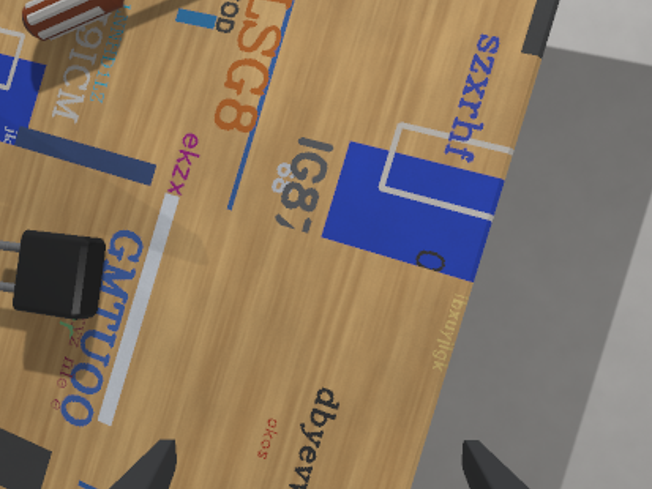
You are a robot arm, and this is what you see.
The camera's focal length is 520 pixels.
Query: I'm trying to figure out if pixel (x=532, y=414) or pixel (x=349, y=360) is closer to the camera. Which?
Result: pixel (x=349, y=360)
Query: More than 11 cm between the camera and pixel (x=59, y=314)? (yes/no)
Result: Yes.
Query: Quick sanity check: the plug at pixel (x=56, y=273) more than 10 cm out from the camera? (yes/no)
Result: Yes.
